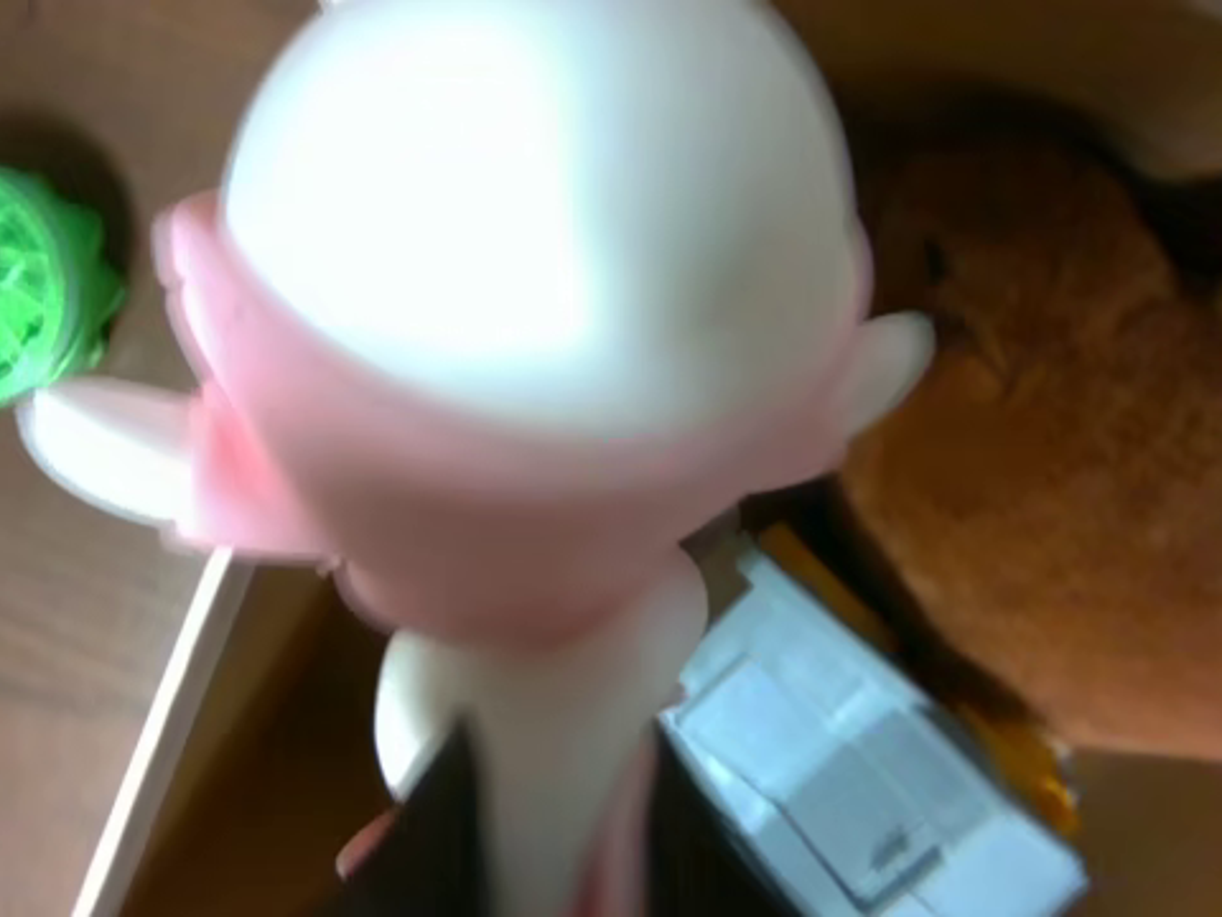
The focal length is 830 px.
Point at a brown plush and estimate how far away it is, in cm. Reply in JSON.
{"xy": [1108, 485], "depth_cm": 11.7}
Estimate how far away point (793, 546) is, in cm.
16.3
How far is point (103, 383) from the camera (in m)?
0.201
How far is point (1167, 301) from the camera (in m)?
0.117
